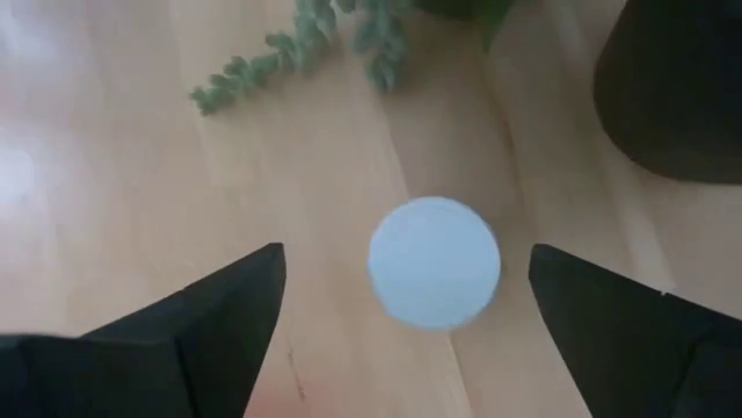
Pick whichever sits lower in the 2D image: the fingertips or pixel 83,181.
In the 2D image, the fingertips appear lower than pixel 83,181.

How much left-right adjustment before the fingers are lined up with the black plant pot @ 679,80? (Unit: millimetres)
For the black plant pot @ 679,80: 77mm to the right.

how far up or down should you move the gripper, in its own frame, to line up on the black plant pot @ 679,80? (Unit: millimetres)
In the gripper's own frame, the vertical correction needed to align with the black plant pot @ 679,80 is 53mm up.

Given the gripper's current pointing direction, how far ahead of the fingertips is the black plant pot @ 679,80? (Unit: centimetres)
The black plant pot @ 679,80 is 1.6cm ahead.

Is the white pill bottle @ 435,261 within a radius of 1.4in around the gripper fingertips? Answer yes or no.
yes

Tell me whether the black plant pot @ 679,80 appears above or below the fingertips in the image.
The black plant pot @ 679,80 appears above the fingertips in the image.

